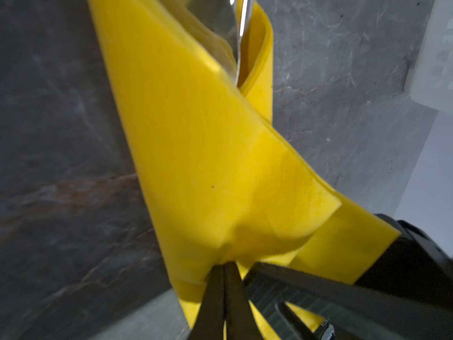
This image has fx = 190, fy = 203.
Input: The white perforated basket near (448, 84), left or right of the fingertips, and how much?
A. right: 194 millimeters
B. left: 194 millimeters
Output: A
Input: Along the approach vector, what's the offset from the TCP to the white perforated basket?
A. 109 millimeters
B. 71 millimeters
Output: A
Input: in my own camera frame should I move up or down so I'm pointing straight at the white perforated basket
A. down
B. up
Output: B
